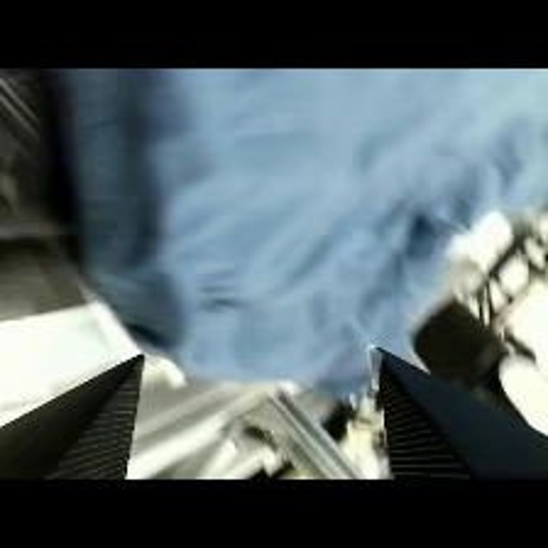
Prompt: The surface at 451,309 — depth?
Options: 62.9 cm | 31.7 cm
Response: 62.9 cm

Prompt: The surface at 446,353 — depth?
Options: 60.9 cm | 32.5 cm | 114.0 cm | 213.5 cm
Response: 60.9 cm

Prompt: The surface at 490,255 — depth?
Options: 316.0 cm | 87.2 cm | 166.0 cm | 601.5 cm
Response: 87.2 cm

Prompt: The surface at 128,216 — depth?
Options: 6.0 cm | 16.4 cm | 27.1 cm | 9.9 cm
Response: 16.4 cm

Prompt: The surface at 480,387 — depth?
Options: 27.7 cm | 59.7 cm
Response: 59.7 cm

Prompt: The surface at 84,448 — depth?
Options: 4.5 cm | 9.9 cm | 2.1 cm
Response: 9.9 cm

